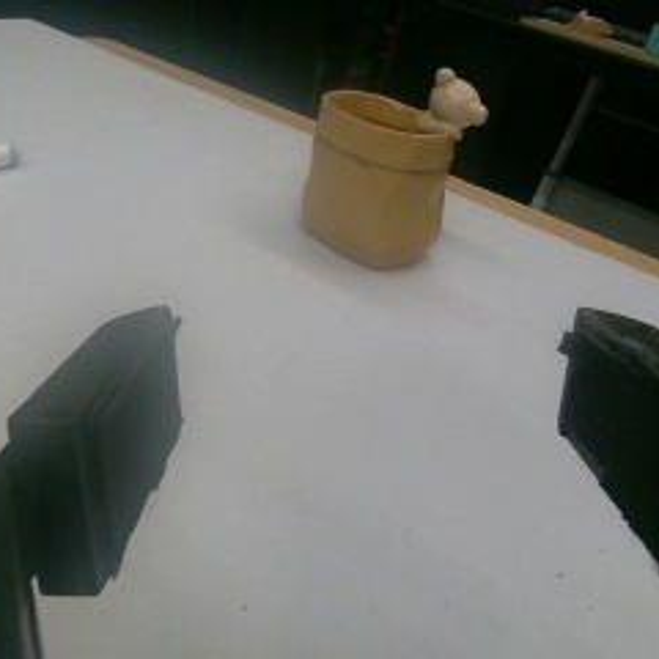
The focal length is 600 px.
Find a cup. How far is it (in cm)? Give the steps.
Pixel: (374, 177)
Opposite edges: (310, 168), (442, 193)
Size in pixels = √((442 − 310)² + (193 − 168)²) = 134 px
Actual size ≈ 7.5 cm
Depth = focal length × actual size / size in pixels = 600 × 7.5 / 134 = 33.6 cm
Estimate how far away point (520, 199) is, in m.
1.675
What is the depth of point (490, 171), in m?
1.679
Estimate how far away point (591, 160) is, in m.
1.553
